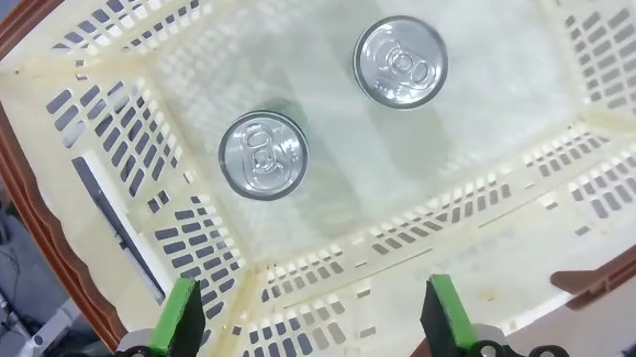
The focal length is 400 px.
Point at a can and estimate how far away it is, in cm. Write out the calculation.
Position in the image: (264, 149)
Endpoints: (254, 197), (272, 111)
Span in the image = √((272 − 254)² + (197 − 111)²) = 88 px
Actual span ≈ 4.9 cm
Depth = focal length × actual span / span in the image = 400 × 4.9 / 88 = 22.3 cm
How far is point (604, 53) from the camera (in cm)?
22.8
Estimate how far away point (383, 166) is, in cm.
34.5
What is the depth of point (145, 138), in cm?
30.4
